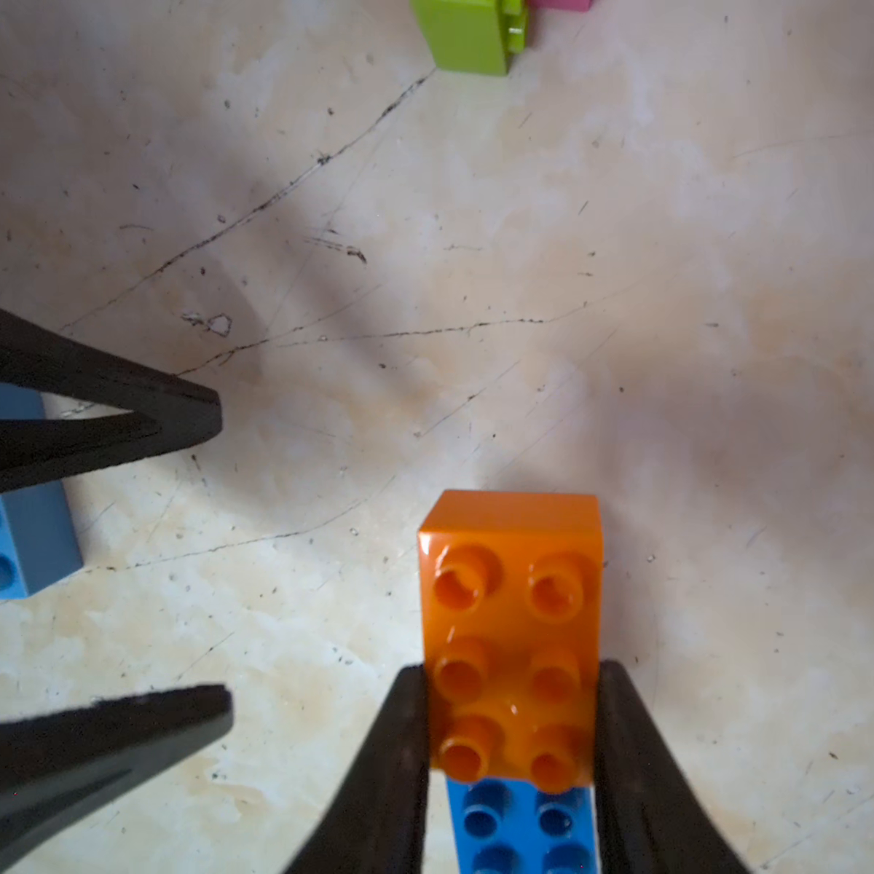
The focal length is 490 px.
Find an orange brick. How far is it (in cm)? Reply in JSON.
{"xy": [509, 550], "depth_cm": 8.3}
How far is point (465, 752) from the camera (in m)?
0.083
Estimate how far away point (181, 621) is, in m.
0.173
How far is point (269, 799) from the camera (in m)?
0.184
